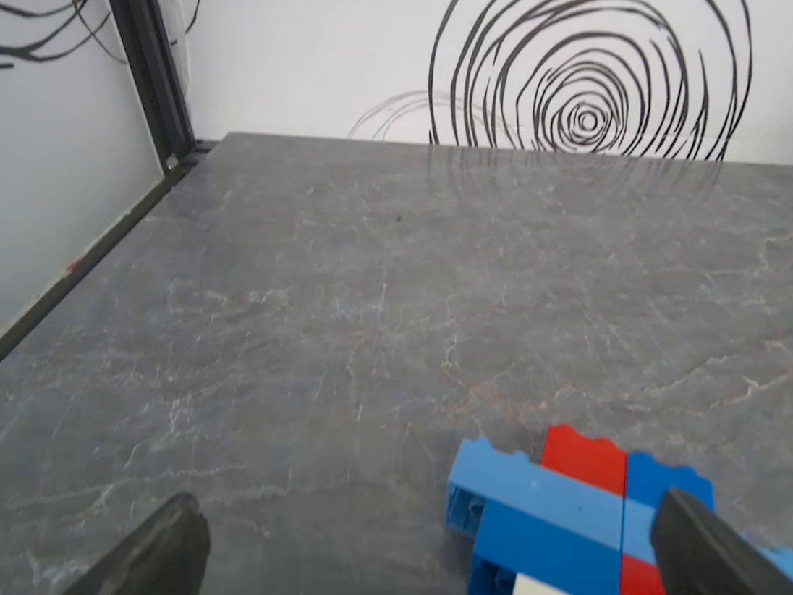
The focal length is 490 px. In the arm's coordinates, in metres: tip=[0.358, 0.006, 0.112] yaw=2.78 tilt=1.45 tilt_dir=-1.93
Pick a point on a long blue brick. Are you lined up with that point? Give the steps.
Long blue brick: at (535, 504)
Where the gripper would land, going straight down: below the picture
Offset right in the picture ≈ 0.040 m
Offset up in the picture ≈ 0.043 m
Picture right, in the arm's axes = (cos(yaw), sin(yaw)) = (cos(2.78), sin(2.78)) = (-0.935, 0.354)
Picture up, in the arm's axes = (-sin(yaw), cos(yaw)) = (-0.354, -0.935)
Move = offset right × picture right + offset up × picture up = 0.040 × (-0.935, 0.354) + 0.043 × (-0.354, -0.935) = (-0.053, -0.026) m
New position = tip + move = (0.358, 0.006) + (-0.053, -0.026) = (0.305, -0.020) m
Length of the move = √((-0.053)² + (-0.026)²) = 0.059 m
Lined up (within 0.02 m)? 0.059 ≥ 0.02, so no
